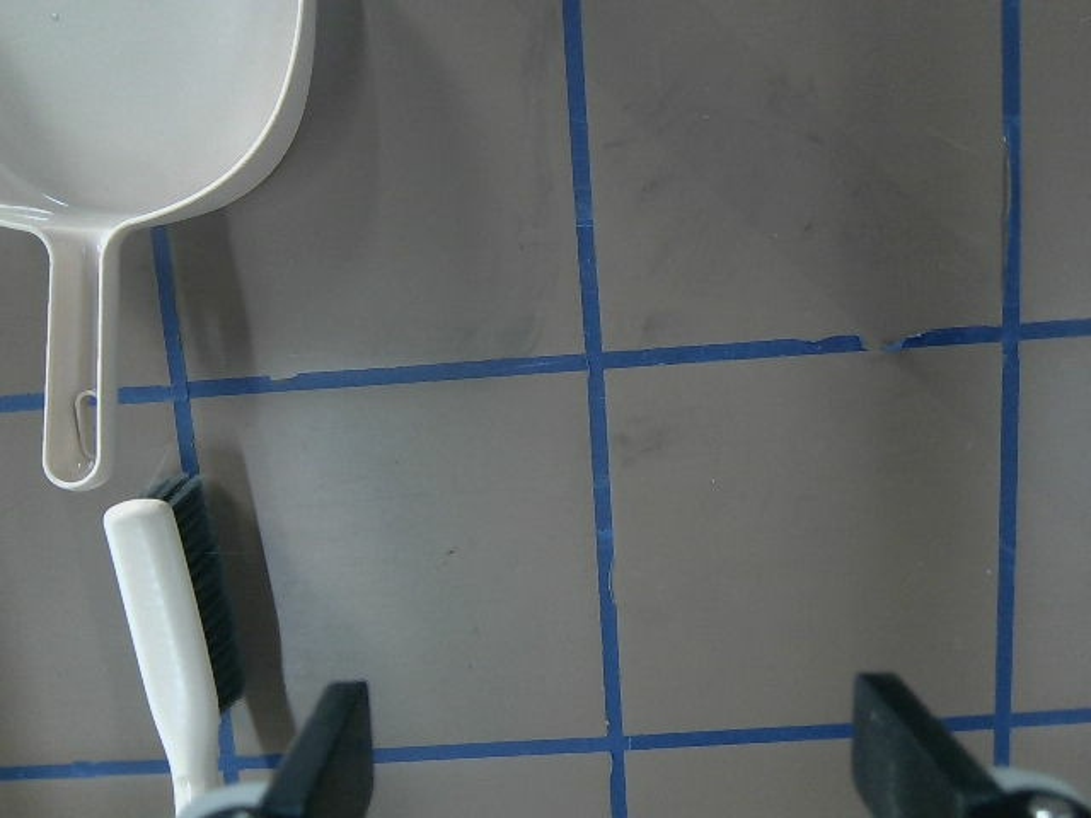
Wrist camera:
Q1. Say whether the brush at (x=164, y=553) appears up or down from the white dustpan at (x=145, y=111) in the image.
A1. Down

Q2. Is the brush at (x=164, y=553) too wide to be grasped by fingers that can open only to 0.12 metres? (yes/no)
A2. No

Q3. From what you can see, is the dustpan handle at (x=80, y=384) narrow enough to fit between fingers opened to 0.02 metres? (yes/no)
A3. No

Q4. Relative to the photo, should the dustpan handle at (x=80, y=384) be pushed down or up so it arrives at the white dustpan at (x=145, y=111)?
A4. Up

